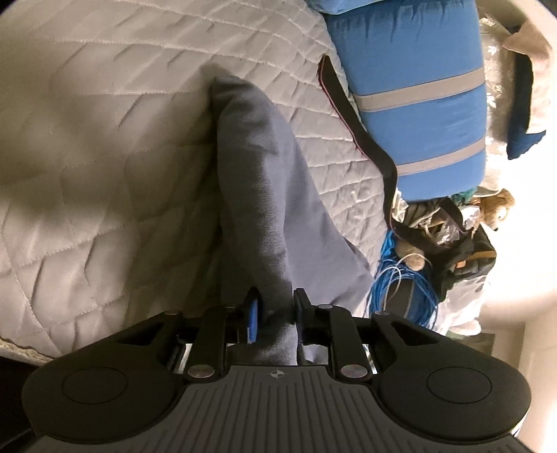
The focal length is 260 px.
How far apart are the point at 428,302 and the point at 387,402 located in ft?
2.740

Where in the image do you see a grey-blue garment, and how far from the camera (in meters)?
(265, 195), 0.152 meters

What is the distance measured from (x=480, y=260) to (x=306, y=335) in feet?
4.198

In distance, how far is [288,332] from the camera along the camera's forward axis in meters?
0.122

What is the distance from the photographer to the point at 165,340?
0.071 m

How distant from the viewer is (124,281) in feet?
0.486

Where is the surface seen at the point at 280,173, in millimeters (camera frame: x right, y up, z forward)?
(3, 42, 174)

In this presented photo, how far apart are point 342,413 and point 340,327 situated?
0.038 meters

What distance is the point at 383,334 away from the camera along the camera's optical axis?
7.6 cm

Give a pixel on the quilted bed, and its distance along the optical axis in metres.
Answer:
[104,146], 0.128 metres

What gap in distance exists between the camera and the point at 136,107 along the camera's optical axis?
140mm

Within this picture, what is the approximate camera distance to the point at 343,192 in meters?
0.451

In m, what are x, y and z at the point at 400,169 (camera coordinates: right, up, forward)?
(0.316, 0.166, 0.589)

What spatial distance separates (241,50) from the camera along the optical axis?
204 mm

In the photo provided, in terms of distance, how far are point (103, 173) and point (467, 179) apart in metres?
0.807

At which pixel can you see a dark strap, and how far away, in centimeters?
(352, 115), 44.0 centimeters

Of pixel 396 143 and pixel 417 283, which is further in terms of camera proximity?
pixel 417 283

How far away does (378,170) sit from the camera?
21.63 inches

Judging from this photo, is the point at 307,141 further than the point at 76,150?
Yes

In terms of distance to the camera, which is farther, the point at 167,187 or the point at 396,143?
the point at 396,143
